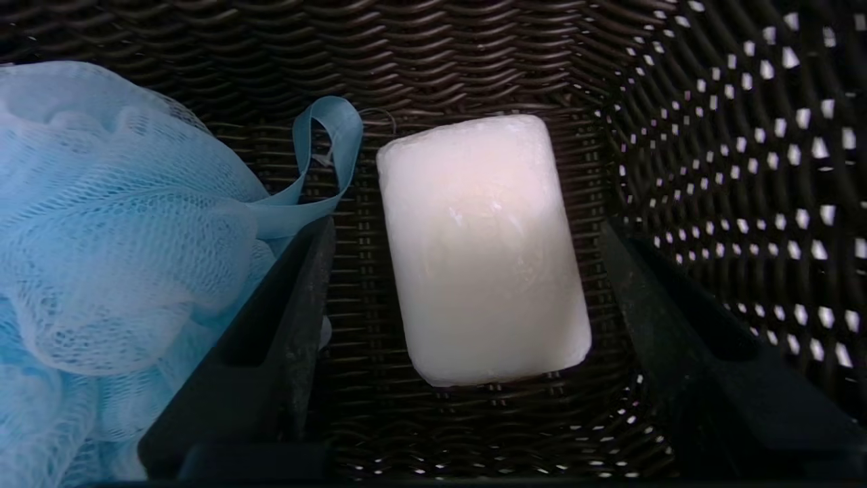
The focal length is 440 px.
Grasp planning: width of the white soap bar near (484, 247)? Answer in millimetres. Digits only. 59
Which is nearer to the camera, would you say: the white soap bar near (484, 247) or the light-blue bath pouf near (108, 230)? light-blue bath pouf
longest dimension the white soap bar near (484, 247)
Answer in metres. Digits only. 0.086
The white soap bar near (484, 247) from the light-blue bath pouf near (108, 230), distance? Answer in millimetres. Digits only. 98
